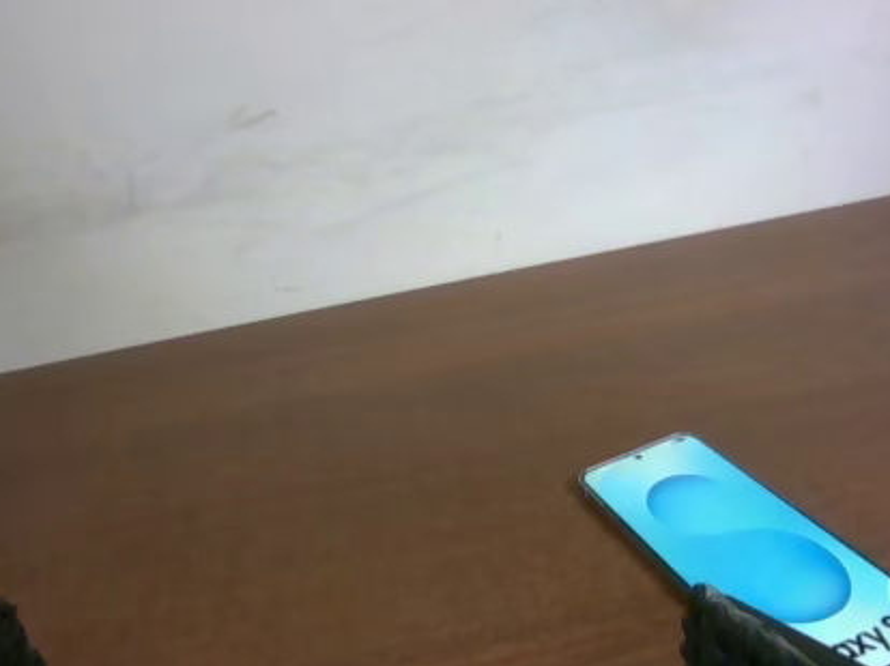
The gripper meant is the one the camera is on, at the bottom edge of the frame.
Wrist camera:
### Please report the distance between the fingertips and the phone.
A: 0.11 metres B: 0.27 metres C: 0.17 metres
B

